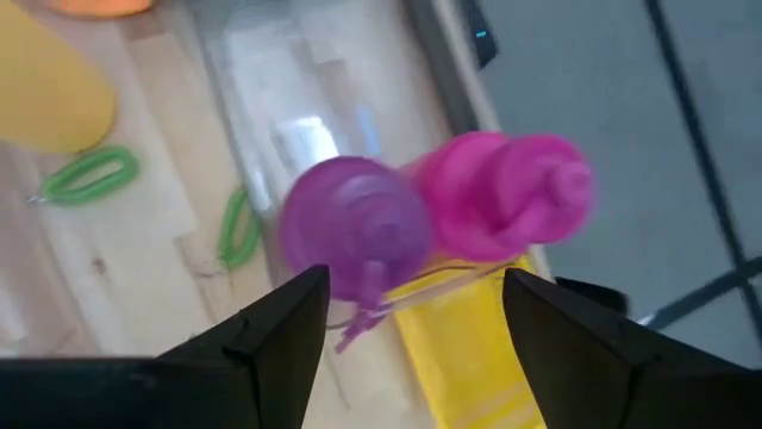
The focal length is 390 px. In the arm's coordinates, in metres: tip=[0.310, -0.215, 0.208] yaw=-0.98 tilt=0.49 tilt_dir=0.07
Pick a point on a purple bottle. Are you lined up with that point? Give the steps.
Purple bottle: pixel (355, 227)
Going straight down, the gripper lands at: (382, 271)
Offset right in the picture ≈ -0.009 m
Offset up in the picture ≈ 0.017 m
Picture right, in the arm's axes = (cos(yaw), sin(yaw)) = (cos(-0.98), sin(-0.98)) = (0.557, -0.830)
Picture up, in the arm's axes = (-sin(yaw), cos(yaw)) = (0.830, 0.557)
Move = offset right * picture right + offset up * picture up = -0.009 * (0.557, -0.830) + 0.017 * (0.830, 0.557) = (0.009, 0.017) m
New position = tip + move = (0.310, -0.215) + (0.009, 0.017) = (0.319, -0.198) m
Length of the move = sqrt(0.009^2 + 0.017^2) = 0.019 m
Lined up (within 0.02 m)? 0.019 < 0.02, so yes
